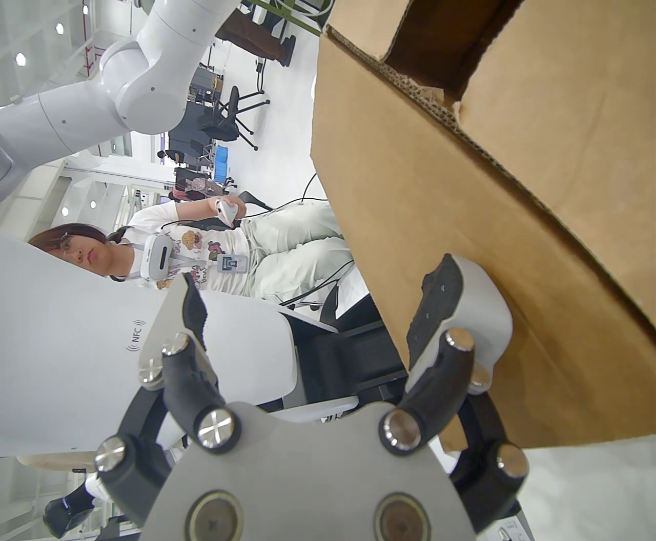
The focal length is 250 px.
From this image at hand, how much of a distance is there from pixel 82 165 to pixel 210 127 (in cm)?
410.9

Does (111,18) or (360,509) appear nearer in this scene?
(360,509)

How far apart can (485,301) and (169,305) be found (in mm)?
111

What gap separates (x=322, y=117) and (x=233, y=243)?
0.803 metres

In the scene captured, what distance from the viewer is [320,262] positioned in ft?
2.550

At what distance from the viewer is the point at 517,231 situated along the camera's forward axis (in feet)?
0.246

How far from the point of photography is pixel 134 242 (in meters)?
0.817

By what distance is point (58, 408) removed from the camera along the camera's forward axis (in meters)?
0.227

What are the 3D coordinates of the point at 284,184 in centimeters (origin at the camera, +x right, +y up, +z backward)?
(-31.4, 69.8, -222.6)

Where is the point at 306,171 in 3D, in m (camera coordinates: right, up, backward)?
(-0.099, 0.687, -1.882)

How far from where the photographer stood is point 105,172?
4.767 m

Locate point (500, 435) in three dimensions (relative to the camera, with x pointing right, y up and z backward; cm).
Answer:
(5.1, -4.9, -6.3)

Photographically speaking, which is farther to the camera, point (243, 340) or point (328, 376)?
point (328, 376)

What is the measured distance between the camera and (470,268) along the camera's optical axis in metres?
0.083

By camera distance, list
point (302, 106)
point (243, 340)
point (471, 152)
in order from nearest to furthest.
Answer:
point (471, 152) → point (243, 340) → point (302, 106)

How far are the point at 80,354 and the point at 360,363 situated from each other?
590 mm

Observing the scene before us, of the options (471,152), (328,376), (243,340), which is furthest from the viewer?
(328,376)

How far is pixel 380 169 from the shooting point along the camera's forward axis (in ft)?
0.485

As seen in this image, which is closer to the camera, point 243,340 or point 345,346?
point 243,340

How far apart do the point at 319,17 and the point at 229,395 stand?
1.998 meters

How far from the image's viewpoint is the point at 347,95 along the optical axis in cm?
17.0

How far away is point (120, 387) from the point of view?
0.828 feet

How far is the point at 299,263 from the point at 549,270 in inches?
29.89
